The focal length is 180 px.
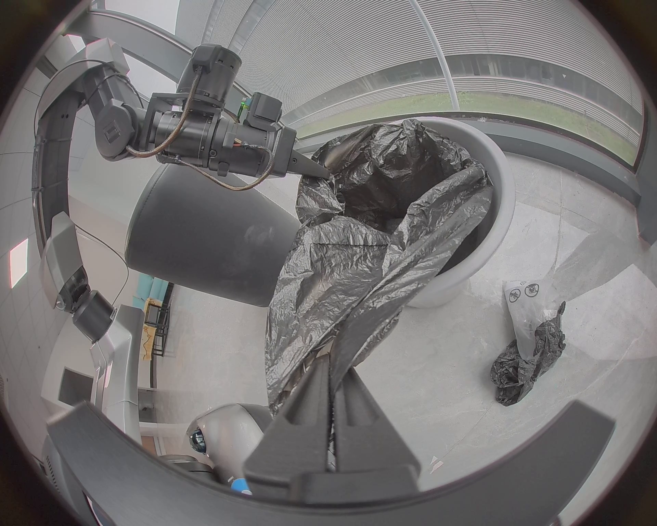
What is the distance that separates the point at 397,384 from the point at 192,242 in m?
0.486

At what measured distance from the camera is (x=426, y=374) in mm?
266

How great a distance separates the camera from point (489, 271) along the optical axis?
0.259 metres

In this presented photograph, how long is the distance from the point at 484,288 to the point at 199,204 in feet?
1.824

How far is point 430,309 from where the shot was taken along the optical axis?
1.006 ft

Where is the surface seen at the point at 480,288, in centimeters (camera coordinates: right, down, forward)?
(28.2, 4.5, 26.0)

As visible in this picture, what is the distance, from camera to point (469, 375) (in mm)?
221

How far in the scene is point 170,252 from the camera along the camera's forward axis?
27.3cm

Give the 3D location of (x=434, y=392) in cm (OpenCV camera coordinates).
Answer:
(19.2, 23.2, 24.5)

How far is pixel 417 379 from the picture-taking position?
0.890 ft

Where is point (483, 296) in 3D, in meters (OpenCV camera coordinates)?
(0.283, 0.059, 0.254)

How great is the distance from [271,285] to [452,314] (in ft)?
1.391

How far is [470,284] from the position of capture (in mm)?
275

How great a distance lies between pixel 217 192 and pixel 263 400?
2.007 ft

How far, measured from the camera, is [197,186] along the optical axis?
27.4 cm

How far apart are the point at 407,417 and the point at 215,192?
57.4 centimetres

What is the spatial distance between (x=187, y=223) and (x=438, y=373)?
0.539m

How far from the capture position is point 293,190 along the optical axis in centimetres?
78.4
